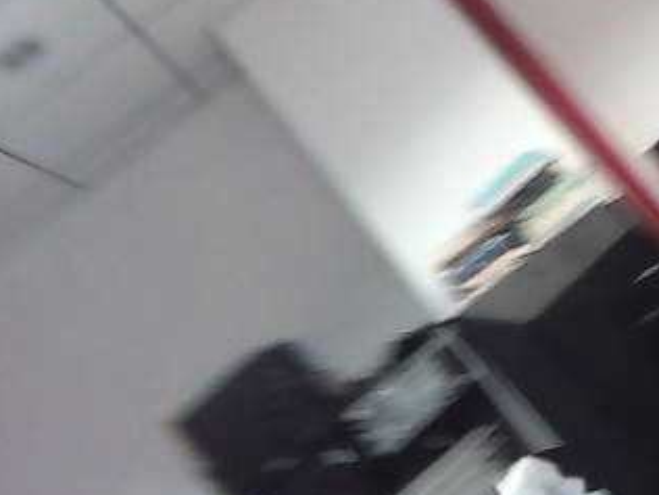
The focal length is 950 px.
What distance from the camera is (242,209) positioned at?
3.625 metres

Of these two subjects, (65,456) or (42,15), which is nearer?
(42,15)

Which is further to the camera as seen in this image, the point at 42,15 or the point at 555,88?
the point at 555,88

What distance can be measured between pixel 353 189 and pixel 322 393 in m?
0.692

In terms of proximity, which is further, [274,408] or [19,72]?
[274,408]

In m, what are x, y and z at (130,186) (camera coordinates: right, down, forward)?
(-0.733, -0.232, 3.687)

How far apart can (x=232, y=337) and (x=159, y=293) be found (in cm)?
31.3

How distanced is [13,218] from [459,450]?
5.708 ft

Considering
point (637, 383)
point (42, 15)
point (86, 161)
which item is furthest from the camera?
point (86, 161)

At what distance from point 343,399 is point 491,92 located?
117.2 cm

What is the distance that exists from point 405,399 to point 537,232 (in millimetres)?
718

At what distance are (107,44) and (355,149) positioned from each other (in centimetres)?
88.1

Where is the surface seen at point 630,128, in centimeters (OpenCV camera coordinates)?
(115.4, -45.1, 351.6)

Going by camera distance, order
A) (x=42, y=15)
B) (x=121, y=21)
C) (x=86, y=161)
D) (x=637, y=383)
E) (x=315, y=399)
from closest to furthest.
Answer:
(x=637, y=383)
(x=42, y=15)
(x=121, y=21)
(x=315, y=399)
(x=86, y=161)

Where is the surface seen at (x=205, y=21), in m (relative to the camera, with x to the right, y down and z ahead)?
(-0.416, -0.757, 3.227)

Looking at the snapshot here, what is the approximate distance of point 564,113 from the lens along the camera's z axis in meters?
3.457

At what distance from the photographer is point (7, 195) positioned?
11.024 feet

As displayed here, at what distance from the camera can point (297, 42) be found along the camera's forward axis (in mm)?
3384

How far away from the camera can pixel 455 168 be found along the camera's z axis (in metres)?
3.290

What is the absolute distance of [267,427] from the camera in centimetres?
323.3

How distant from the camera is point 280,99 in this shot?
3.373 m

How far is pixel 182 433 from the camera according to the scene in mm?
3259

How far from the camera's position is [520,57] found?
3.487 m
